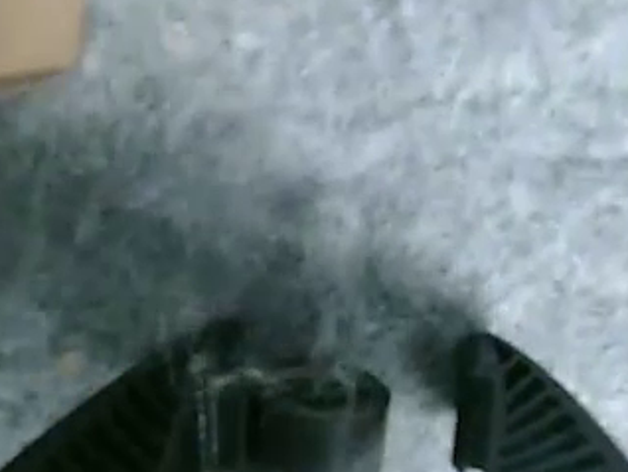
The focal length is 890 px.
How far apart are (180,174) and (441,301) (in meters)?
0.04

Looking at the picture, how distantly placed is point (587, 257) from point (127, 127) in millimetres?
59

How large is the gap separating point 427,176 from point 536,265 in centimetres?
1.8

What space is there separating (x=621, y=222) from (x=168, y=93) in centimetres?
5.7

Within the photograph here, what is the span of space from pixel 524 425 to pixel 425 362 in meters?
0.02

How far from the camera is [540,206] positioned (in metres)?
0.11

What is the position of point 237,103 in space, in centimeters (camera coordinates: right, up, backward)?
(-0.9, 1.6, -10.6)

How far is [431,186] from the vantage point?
10.9cm

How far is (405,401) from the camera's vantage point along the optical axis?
0.12 meters

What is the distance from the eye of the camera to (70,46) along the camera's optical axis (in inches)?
3.95

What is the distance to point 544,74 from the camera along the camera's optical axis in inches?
4.16

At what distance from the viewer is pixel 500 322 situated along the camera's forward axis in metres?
0.11

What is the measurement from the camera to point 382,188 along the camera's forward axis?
0.11 meters

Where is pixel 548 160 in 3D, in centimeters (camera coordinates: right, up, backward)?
(2.8, 0.9, -10.8)

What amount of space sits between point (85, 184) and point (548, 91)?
57mm

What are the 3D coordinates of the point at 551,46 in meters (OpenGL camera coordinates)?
(0.028, 0.023, -0.105)

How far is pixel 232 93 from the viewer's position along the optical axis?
0.347 feet

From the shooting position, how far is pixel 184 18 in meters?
0.10
